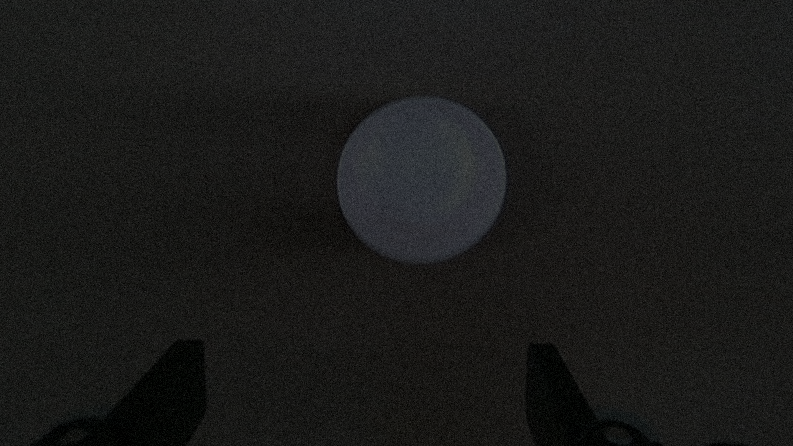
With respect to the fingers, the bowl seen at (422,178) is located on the right.
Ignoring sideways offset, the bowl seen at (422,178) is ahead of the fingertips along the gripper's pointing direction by 26.6 centimetres.
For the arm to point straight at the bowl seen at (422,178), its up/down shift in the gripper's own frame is 1.5 centimetres up.
